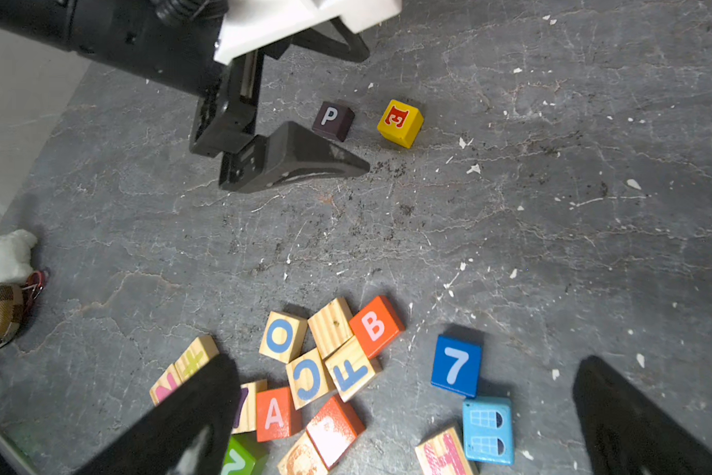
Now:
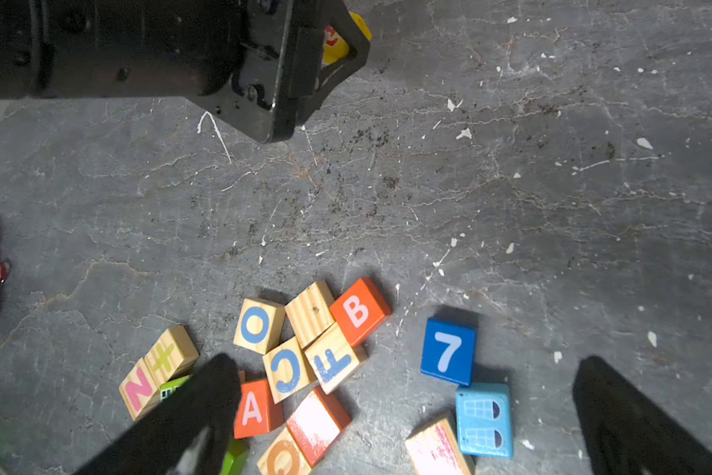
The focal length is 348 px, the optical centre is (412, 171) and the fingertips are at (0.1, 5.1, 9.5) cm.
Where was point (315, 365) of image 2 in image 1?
[334, 375]
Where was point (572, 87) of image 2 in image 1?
[570, 132]
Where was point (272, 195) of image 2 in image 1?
[298, 217]
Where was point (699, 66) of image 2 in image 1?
[681, 118]
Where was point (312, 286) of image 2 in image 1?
[333, 302]
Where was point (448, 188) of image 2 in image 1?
[458, 217]
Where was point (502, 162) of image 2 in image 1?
[507, 196]
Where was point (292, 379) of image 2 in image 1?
[312, 387]
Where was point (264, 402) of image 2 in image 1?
[285, 408]
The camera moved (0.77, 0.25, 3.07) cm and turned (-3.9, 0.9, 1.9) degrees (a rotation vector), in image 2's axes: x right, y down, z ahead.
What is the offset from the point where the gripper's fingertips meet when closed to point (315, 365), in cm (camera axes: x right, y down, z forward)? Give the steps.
Match in image 1: (334, 375)
Lens distortion: small
With the camera's turn undone = (334, 375) rotated by (3.9, -0.9, -1.9) degrees = (337, 347)
Shift in x = 337 - 315 = 22 px
Pixels from centre = 337 - 412 = -75 px
Depth = (focal length * move right - pixels from centre * move ahead) / shift = (348 * 0.77 - (-75) * 3.07) / 22 = (267.96 - (-230.25)) / 22 = 498.21 / 22 = 22.6 cm
Right of the camera: about -6.3 cm
Down from the camera: about 11.8 cm
From the fingertips = (right, down, depth) - fingertips = (-6.3, 11.8, 22.6) - (0.1, 5.1, 9.5) = (-6.4, 6.7, 13.1) cm
Between the fingers? no
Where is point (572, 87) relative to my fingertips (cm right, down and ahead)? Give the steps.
Match in image 1: (570, 132)
Lens distortion: small, but non-square pixels can throw off triangulation
Estimated depth: about 23.6 cm
Right of the camera: about 10.9 cm
Down from the camera: about -5.3 cm
From the fingertips = (right, down, depth) - fingertips = (10.9, -5.3, 23.6) - (0.1, 5.1, 9.5) = (10.8, -10.4, 14.1) cm
Between the fingers? no
